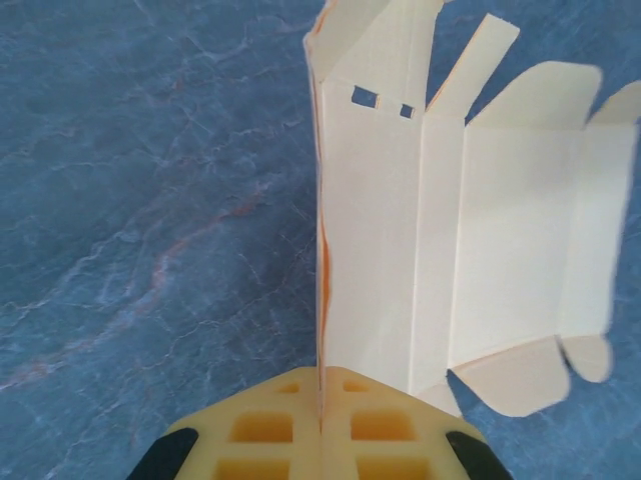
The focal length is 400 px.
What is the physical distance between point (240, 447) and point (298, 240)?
0.188 meters

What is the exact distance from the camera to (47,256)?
0.686 ft

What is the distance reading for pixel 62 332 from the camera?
0.668 feet

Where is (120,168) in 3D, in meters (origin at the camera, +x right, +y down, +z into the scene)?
(-0.113, -0.042, 0.228)

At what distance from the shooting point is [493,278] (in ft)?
0.812

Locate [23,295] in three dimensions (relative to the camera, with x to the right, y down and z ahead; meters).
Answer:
(-0.152, 0.028, 0.203)

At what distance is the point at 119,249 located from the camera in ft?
0.717

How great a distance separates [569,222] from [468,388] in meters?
0.132

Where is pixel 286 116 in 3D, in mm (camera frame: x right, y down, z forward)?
(-19, -83, 261)

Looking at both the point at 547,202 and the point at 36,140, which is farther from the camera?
the point at 547,202

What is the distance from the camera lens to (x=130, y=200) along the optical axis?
0.226 m

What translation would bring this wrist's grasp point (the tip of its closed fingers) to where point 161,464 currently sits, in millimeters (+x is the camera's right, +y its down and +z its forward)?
(-23, -3, -38)

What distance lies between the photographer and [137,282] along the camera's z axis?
8.56 inches

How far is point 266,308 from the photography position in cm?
23.2

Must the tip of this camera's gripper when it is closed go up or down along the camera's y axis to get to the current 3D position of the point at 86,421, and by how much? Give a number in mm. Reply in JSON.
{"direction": "down", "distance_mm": 57}

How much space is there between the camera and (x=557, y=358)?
269 millimetres

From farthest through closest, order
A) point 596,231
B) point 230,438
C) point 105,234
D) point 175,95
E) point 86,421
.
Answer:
point 596,231 > point 175,95 > point 105,234 > point 86,421 > point 230,438

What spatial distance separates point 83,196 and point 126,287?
5.7 centimetres

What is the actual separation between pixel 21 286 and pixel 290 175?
160 millimetres

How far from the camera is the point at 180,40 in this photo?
0.833ft

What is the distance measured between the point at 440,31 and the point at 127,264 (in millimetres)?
286

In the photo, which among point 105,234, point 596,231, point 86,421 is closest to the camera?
point 86,421

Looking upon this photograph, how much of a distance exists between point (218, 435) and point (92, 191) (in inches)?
7.98

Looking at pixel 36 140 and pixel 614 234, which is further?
pixel 614 234

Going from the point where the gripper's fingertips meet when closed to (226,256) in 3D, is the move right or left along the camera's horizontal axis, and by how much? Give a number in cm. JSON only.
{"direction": "left", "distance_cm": 5.4}

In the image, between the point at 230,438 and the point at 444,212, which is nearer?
the point at 230,438

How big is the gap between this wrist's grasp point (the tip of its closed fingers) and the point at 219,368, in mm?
141
